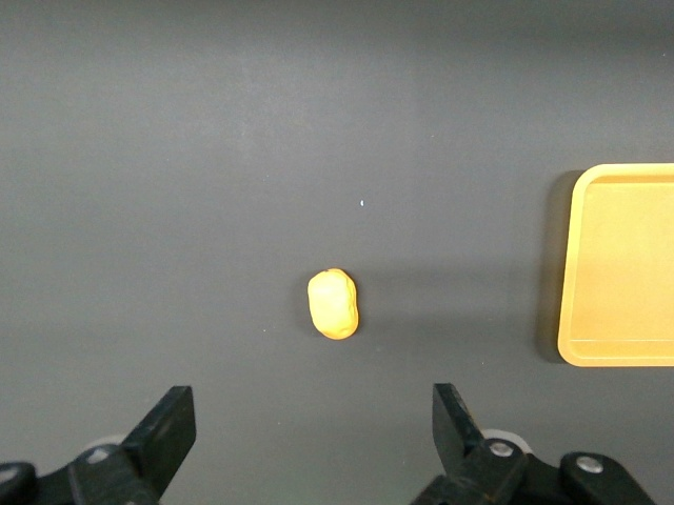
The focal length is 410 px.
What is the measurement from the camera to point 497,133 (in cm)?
50.8

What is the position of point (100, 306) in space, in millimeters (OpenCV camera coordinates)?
(-329, 68, 556)

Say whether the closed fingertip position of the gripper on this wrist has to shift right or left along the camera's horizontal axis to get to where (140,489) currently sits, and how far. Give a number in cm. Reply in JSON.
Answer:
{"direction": "left", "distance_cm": 3.1}

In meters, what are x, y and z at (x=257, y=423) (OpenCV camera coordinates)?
(-0.118, 0.238, 0.580)

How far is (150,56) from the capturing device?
50.1 centimetres

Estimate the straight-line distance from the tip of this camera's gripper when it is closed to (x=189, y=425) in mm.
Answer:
48

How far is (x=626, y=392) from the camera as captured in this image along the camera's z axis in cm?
56.1

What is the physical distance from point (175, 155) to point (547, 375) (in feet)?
1.90

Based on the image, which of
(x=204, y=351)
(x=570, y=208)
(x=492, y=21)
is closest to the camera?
(x=492, y=21)

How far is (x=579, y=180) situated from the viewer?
0.50 metres

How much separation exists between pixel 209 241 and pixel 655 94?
0.59 m

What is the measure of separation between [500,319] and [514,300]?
0.102ft

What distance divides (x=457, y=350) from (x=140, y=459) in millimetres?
498

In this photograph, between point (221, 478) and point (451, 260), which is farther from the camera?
point (221, 478)

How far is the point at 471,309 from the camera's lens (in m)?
0.55

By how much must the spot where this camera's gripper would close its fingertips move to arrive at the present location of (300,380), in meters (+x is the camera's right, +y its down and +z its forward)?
(-0.045, 0.110, 0.404)

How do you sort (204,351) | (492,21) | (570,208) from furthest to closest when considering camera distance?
(204,351), (570,208), (492,21)

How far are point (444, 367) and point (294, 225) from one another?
28.2 centimetres

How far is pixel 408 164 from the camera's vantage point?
0.52m

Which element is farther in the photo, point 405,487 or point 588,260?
point 405,487

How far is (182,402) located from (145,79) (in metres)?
0.49

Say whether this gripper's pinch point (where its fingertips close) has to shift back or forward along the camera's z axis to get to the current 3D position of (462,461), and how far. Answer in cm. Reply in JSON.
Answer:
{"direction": "back", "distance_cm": 5.2}

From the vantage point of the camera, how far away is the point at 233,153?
1.701ft

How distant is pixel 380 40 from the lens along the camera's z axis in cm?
49.3

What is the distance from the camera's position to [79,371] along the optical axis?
57.3 cm

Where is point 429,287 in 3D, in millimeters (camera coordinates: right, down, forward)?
(118, 41, 543)

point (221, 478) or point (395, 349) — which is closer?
point (395, 349)
